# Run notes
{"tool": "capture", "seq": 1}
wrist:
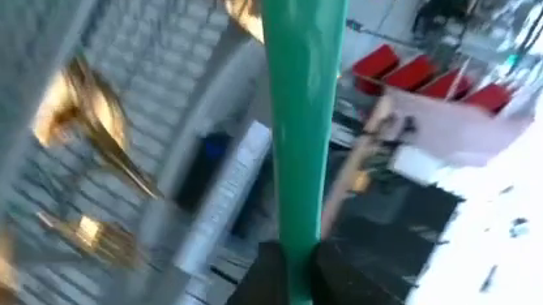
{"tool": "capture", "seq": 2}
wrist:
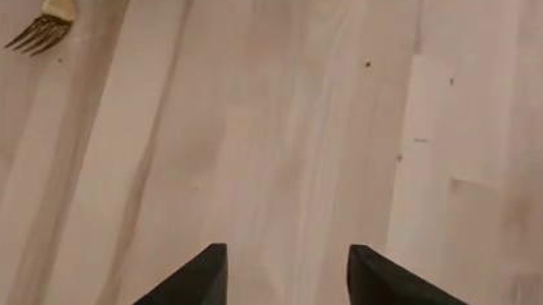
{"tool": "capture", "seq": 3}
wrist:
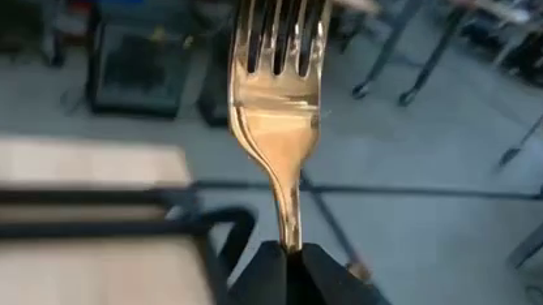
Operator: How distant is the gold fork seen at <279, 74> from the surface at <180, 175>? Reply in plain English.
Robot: As the crow flies, the surface at <180, 175> to the gold fork seen at <279, 74> is 0.54 m.
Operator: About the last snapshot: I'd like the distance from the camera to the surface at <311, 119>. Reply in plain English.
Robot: Relative to the camera, the surface at <311, 119> sits at a depth of 0.11 m.
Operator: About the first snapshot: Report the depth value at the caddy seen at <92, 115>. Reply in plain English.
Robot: Looking through the camera, the caddy seen at <92, 115> is about 0.24 m away.
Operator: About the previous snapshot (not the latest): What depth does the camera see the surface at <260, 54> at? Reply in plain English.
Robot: The depth of the surface at <260, 54> is 0.35 m.
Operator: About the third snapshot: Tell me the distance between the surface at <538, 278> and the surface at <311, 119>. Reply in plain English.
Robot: Measured point to point, the surface at <538, 278> and the surface at <311, 119> are 2.81 m apart.
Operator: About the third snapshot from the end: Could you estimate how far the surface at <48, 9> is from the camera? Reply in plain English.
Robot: The camera's distance to the surface at <48, 9> comes out to 0.19 m.
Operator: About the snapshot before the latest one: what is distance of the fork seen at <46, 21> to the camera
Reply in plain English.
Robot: The fork seen at <46, 21> is at a depth of 0.32 m.
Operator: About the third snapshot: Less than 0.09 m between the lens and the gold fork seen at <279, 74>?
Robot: no
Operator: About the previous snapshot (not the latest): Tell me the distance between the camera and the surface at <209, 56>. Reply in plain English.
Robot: The surface at <209, 56> is at a depth of 0.34 m.
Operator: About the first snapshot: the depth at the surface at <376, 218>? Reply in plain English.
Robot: The range from the camera to the surface at <376, 218> is 3.50 m.
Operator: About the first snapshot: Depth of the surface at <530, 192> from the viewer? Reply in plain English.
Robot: The surface at <530, 192> is at a depth of 3.34 m.
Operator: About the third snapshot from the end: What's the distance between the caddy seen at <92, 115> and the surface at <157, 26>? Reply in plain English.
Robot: The distance from the caddy seen at <92, 115> to the surface at <157, 26> is 0.08 m.
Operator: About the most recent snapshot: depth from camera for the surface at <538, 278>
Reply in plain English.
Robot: The estimated depth of the surface at <538, 278> from the camera is 2.39 m.
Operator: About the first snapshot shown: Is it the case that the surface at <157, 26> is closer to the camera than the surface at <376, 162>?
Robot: yes
